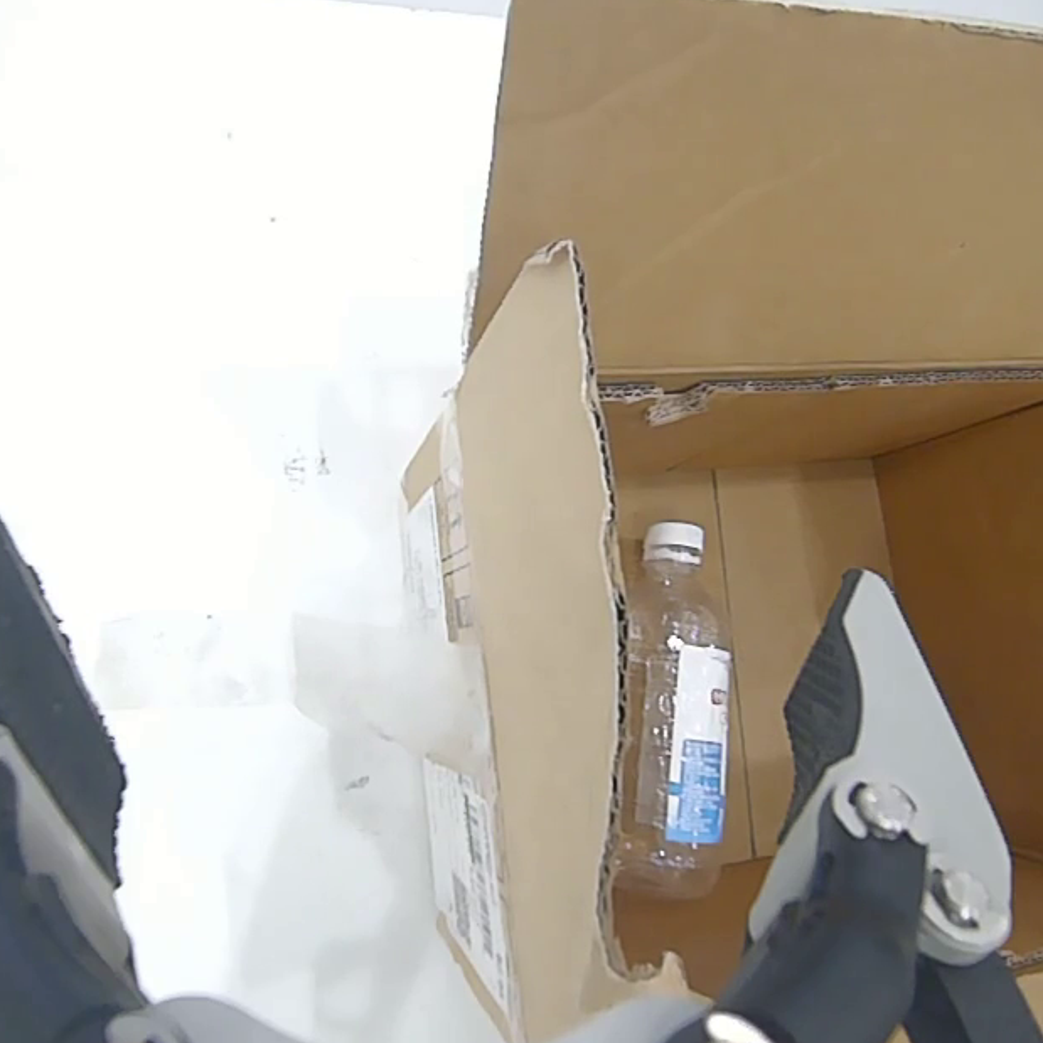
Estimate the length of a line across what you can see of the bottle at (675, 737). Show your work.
True size: about 18.4 cm
Endpoints: (666, 895), (688, 523)
Size in pixels = sqrt((688 - 666)^2 + (895 - 523)^2) = 373 px
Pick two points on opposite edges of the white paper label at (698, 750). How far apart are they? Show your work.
True size: about 9.3 cm
Endpoints: (693, 845), (704, 648)
Size in pixels = sqrt((704 - 693)^2 + (845 - 648)^2) = 197 px
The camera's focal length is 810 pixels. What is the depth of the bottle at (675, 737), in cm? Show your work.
Distance from the camera = focal length * true size / size in pixels = 810 * 18.4 / 373 = 40.0 cm
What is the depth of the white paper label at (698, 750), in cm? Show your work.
Distance from the camera = focal length * true size / size in pixels = 810 * 9.3 / 197 = 38.2 cm
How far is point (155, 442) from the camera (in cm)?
41.4
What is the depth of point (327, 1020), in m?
0.395
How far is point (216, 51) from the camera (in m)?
0.445
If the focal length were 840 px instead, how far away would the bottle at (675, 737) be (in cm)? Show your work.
Distance from the camera = focal length * true size / size in pixels = 840 * 18.4 / 373 = 41.4 cm
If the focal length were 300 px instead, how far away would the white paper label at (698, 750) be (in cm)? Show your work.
Distance from the camera = focal length * true size / size in pixels = 300 * 9.3 / 197 = 14.2 cm
